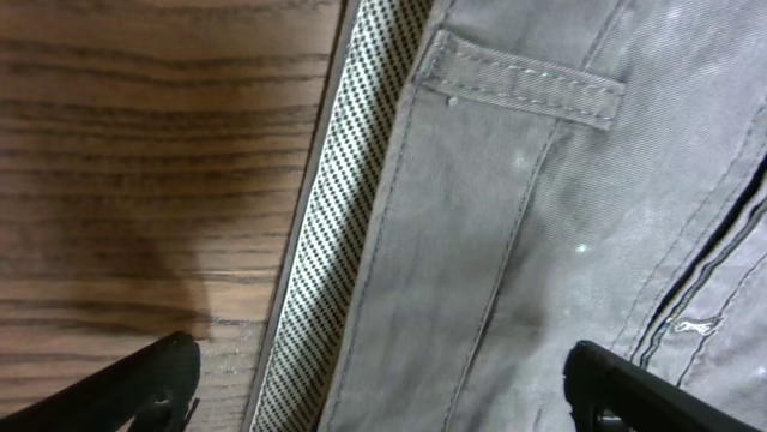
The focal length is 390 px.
1. Depth of the grey fabric at [553, 208] from the viewer?
around 0.10 metres
2. Work out how much the end effector should move sideways and vertically to point at the grey fabric at [553, 208].
right: 0.04 metres and up: 0.03 metres
